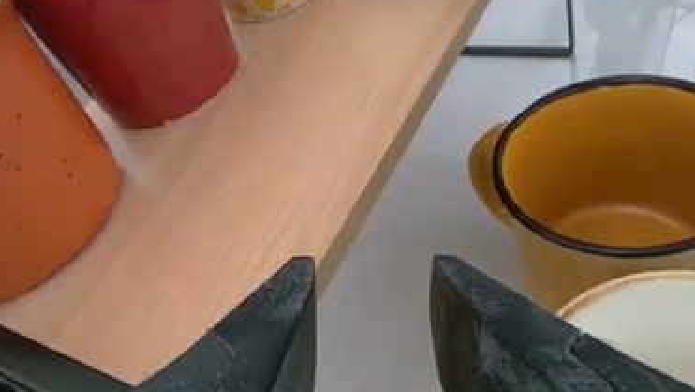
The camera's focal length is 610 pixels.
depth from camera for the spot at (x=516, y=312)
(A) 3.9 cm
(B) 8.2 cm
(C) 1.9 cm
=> (B) 8.2 cm
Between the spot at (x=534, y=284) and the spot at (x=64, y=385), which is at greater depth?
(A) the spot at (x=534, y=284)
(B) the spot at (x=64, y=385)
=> (A) the spot at (x=534, y=284)
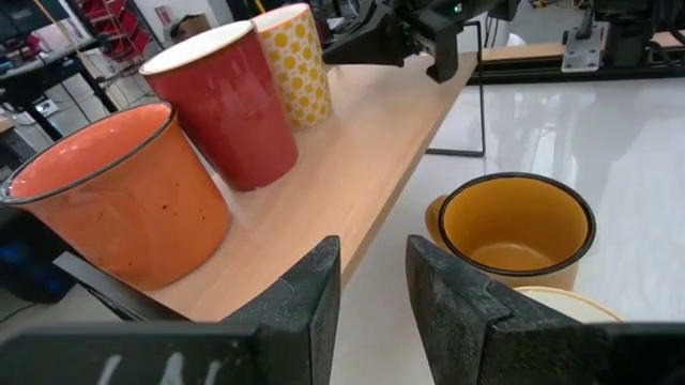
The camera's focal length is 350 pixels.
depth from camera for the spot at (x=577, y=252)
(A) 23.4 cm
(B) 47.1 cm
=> (A) 23.4 cm
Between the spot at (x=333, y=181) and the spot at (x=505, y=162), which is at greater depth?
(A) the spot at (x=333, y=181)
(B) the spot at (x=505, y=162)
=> (B) the spot at (x=505, y=162)
